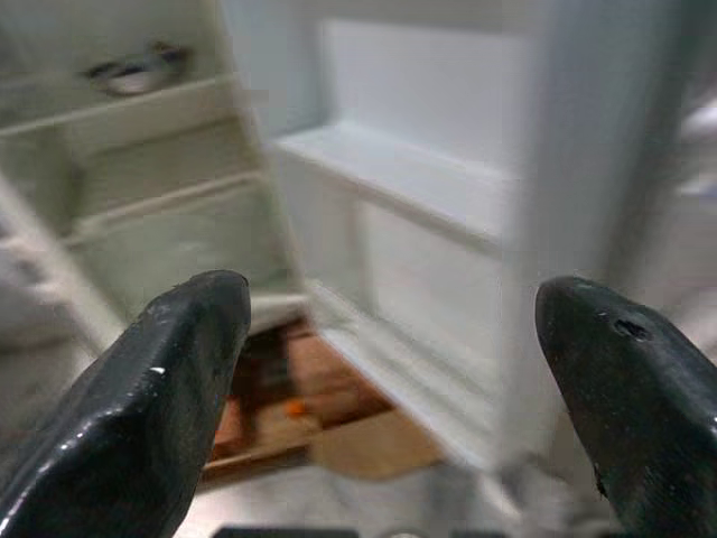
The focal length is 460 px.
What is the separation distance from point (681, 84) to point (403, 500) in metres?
0.766

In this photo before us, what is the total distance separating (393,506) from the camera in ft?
2.619

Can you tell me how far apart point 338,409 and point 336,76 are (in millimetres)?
599

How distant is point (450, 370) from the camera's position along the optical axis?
22.99 inches

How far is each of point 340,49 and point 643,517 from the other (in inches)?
18.80

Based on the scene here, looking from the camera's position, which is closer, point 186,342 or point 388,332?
point 186,342

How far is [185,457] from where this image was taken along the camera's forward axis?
6.9 centimetres

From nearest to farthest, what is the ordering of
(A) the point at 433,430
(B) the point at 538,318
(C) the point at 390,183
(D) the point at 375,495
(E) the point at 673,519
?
(E) the point at 673,519 → (B) the point at 538,318 → (C) the point at 390,183 → (A) the point at 433,430 → (D) the point at 375,495

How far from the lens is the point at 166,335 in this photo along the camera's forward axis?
0.067 metres

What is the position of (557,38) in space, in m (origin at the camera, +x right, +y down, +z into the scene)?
(0.096, -0.113, 0.219)

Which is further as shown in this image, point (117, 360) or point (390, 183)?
point (390, 183)

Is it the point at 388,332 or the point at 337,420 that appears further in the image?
the point at 337,420

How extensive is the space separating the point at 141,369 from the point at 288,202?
1.660ft

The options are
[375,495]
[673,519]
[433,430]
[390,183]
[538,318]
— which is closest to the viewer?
[673,519]

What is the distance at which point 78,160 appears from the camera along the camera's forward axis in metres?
0.817

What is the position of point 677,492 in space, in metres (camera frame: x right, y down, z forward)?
(0.043, 0.031, 0.061)

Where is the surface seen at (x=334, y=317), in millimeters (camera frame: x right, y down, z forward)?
(-41, 73, 665)

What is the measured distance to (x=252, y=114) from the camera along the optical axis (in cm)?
48.7

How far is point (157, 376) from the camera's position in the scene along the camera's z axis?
6.1 centimetres

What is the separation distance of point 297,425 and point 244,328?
853 mm

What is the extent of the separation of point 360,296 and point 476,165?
13.62 inches

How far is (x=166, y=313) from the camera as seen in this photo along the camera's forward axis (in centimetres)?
7.2

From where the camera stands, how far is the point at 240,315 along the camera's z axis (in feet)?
0.317
